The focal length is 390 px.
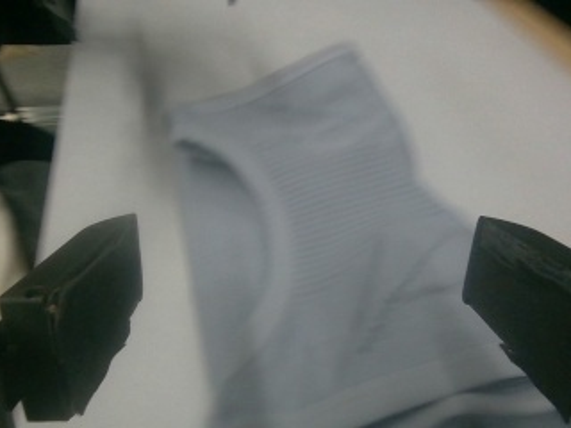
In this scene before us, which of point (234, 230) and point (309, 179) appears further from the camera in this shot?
point (309, 179)

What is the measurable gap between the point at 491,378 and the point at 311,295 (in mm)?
101

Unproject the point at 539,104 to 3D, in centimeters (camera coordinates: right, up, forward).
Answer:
(24.2, 10.5, 38.3)

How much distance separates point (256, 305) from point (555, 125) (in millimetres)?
325

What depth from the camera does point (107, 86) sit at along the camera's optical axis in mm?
338

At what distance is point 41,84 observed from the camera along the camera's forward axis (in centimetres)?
128.1

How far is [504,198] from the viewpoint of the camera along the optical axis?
11.62 inches

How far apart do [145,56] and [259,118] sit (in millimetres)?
145

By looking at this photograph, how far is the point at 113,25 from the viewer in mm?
405

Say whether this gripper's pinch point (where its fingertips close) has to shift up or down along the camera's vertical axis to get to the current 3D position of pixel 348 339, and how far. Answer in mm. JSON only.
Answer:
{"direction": "down", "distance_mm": 63}

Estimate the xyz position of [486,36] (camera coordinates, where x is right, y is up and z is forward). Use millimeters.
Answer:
(233, 207, 463)

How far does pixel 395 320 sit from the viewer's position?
0.223 m

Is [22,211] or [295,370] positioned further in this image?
[22,211]

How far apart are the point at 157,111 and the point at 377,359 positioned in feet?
0.831

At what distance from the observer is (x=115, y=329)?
76 mm

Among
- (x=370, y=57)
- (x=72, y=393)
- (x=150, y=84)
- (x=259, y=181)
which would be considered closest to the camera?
(x=72, y=393)

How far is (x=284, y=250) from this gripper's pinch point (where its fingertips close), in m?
0.135

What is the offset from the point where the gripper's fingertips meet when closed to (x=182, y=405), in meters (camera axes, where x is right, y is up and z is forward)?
(-0.052, -0.087, 0.072)

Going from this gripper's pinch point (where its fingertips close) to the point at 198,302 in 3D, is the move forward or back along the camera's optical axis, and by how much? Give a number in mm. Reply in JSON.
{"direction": "forward", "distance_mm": 106}

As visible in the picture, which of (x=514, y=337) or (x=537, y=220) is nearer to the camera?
(x=514, y=337)

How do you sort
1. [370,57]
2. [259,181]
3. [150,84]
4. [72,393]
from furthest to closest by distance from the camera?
[370,57]
[150,84]
[259,181]
[72,393]

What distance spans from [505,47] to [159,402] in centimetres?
49.5

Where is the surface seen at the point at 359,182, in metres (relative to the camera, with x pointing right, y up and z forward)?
(0.053, 0.023, 0.286)

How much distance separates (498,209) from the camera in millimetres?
288

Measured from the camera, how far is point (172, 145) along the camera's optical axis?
29.8cm

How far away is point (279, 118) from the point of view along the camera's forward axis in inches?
12.96

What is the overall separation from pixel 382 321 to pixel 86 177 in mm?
220
